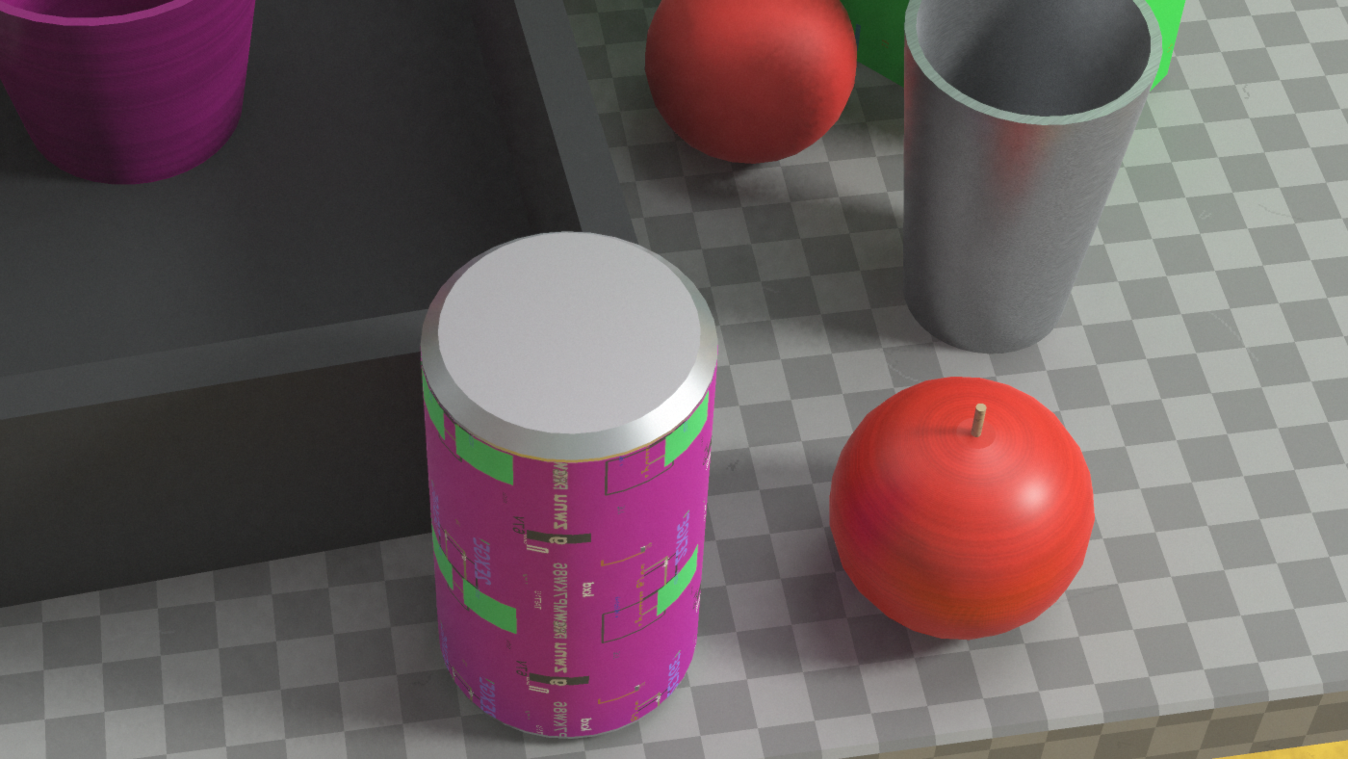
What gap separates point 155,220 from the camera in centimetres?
75.6

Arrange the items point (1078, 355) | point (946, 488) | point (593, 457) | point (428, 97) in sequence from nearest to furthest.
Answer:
point (593, 457) < point (946, 488) < point (1078, 355) < point (428, 97)

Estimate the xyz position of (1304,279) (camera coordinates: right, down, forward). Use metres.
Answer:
(0.183, -0.029, 0.760)

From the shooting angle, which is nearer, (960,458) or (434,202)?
(960,458)

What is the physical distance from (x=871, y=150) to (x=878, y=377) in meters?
0.088

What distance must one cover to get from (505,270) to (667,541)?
73mm

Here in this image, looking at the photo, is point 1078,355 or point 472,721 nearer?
point 472,721

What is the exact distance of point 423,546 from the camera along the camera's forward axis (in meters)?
0.690

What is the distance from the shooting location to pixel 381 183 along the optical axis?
2.519 ft

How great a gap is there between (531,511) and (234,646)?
0.128 m

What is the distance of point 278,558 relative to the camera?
686mm

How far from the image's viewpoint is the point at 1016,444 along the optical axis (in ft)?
2.105

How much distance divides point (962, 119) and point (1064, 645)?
0.453 ft

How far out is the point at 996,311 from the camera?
0.721 meters

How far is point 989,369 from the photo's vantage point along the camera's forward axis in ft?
2.412

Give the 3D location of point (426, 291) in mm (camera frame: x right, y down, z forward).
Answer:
(-70, -25, 742)

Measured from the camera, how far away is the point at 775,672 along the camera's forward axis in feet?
2.196
